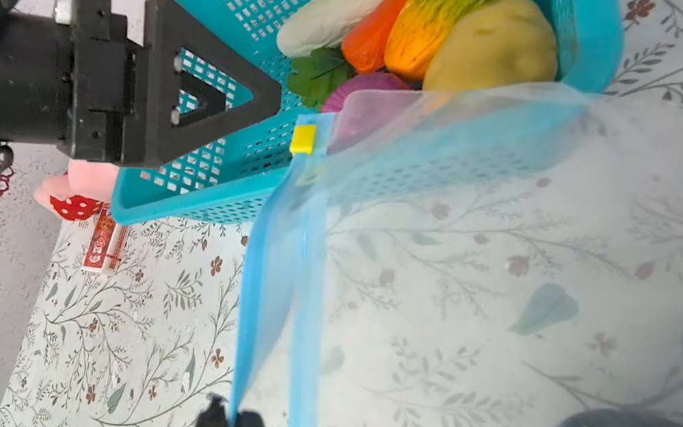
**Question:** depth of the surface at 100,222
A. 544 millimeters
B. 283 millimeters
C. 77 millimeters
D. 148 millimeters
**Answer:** A

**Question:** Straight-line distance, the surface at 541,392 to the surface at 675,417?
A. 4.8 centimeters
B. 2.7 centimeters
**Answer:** A

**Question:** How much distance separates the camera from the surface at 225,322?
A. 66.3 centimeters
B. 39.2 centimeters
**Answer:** B

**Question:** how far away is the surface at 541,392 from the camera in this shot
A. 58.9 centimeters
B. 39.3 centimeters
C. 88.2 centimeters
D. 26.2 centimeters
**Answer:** D

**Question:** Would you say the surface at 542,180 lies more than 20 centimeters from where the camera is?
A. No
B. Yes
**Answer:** B

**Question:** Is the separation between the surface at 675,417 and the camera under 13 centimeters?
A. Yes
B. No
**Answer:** B

